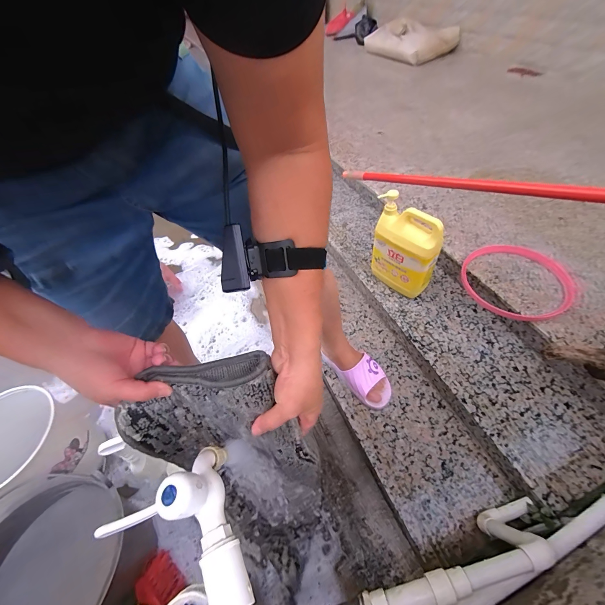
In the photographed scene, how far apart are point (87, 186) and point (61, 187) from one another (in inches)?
0.91

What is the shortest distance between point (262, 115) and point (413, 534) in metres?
0.765

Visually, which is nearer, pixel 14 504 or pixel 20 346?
pixel 20 346

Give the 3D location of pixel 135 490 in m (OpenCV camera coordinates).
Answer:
(-0.450, 0.506, 0.760)

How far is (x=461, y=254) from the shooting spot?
83.5 cm

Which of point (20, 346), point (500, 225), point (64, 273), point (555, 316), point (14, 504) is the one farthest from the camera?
point (500, 225)

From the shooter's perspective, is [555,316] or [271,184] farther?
[555,316]

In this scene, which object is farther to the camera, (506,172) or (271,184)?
(506,172)

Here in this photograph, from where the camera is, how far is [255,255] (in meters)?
0.295

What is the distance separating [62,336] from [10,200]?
151 millimetres

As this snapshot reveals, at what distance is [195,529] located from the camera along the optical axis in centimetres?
70.4

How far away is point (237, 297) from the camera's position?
1138 mm

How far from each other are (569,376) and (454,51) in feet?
6.534

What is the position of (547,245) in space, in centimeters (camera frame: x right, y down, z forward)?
(68.7, -15.9, 79.1)

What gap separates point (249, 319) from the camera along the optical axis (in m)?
1.080

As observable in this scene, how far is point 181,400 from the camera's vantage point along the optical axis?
0.345m

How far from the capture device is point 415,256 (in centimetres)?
71.4

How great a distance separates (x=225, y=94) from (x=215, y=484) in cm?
34.1

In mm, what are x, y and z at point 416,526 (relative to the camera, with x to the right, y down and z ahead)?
(237, 464, 586)

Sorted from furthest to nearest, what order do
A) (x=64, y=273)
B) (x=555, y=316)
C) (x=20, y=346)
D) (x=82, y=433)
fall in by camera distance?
(x=82, y=433)
(x=555, y=316)
(x=64, y=273)
(x=20, y=346)

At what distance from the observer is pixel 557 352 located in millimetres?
552

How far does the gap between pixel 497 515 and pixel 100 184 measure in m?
0.859

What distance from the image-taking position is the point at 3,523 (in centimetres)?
55.3
